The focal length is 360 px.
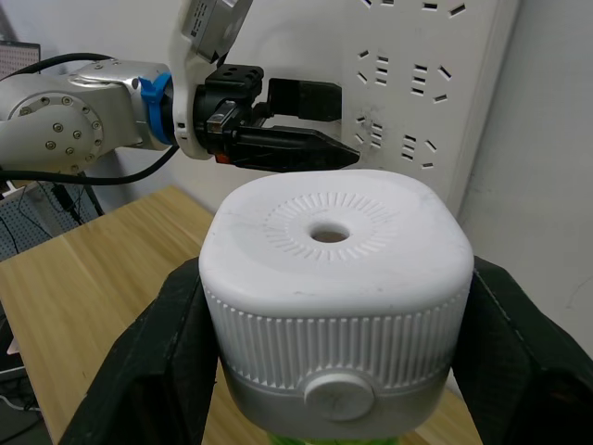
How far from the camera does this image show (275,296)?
61 mm

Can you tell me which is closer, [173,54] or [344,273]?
[344,273]

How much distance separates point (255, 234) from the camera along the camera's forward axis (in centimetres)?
7.9

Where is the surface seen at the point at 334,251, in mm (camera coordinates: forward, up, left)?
(72, -6, -7)

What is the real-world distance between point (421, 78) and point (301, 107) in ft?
0.339

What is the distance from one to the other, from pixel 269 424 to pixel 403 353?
0.111 feet

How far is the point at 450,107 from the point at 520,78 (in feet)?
0.128

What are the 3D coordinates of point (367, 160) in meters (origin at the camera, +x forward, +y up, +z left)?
(0.261, 0.044, -0.051)

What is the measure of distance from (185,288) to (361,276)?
0.037m

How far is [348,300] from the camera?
6.0 cm

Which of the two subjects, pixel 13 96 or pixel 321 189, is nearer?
pixel 321 189

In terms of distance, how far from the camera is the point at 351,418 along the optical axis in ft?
0.230

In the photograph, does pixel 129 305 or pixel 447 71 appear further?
pixel 129 305

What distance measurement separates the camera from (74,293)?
454mm

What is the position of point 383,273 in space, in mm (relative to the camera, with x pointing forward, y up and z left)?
(65, -9, -16)

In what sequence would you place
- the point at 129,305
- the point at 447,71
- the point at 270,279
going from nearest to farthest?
the point at 270,279 < the point at 447,71 < the point at 129,305

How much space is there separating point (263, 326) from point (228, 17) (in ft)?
0.696

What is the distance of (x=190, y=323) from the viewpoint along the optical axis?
67mm

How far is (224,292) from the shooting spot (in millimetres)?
64

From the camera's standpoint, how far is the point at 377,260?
0.069 metres

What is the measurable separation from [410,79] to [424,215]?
0.154 metres

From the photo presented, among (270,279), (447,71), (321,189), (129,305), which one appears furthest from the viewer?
(129,305)

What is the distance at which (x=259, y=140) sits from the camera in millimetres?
222
